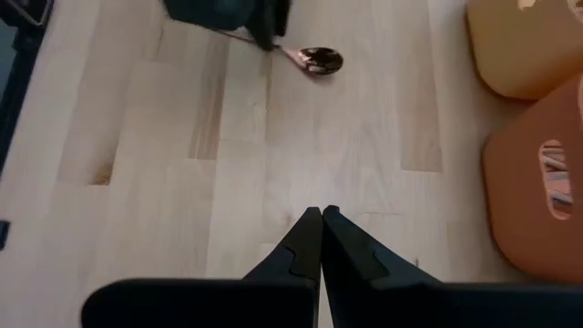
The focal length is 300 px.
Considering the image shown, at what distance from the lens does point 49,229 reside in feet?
0.831

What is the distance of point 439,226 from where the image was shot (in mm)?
295

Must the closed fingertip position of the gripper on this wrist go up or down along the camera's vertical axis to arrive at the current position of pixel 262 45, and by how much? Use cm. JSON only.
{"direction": "up", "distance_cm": 13.4}

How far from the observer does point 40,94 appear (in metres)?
0.283

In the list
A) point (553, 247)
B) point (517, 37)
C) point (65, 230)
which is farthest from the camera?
point (517, 37)

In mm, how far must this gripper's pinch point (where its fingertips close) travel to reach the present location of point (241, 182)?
185

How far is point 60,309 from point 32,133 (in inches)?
6.34

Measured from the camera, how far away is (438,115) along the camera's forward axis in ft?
1.076

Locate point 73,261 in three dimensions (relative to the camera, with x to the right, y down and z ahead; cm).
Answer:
(-18.8, 8.1, 24.9)

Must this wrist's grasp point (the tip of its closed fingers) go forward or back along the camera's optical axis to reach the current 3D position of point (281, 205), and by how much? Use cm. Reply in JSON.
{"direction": "forward", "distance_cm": 17.3}

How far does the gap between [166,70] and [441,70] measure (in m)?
0.309

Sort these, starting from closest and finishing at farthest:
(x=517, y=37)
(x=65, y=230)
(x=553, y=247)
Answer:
(x=553, y=247) < (x=65, y=230) < (x=517, y=37)

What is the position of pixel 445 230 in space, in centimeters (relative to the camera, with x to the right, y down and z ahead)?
(15.4, 6.5, 29.5)

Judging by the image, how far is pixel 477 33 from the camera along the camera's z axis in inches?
13.39

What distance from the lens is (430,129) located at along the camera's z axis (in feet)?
1.057

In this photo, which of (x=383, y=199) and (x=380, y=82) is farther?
(x=380, y=82)

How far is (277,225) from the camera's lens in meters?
0.277

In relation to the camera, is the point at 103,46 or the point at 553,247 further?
the point at 103,46

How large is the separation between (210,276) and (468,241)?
0.831 ft

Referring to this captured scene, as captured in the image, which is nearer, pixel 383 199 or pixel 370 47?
pixel 383 199

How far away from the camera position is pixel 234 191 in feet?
0.921

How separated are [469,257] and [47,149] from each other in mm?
418

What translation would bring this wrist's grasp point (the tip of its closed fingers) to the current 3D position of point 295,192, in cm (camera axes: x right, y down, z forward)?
(-0.8, 0.7, 17.8)

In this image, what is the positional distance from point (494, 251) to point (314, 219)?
0.292 m

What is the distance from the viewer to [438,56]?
34.9 cm

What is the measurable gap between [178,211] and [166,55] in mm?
166

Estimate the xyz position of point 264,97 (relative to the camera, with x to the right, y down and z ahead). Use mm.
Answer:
(-30, -72, 309)
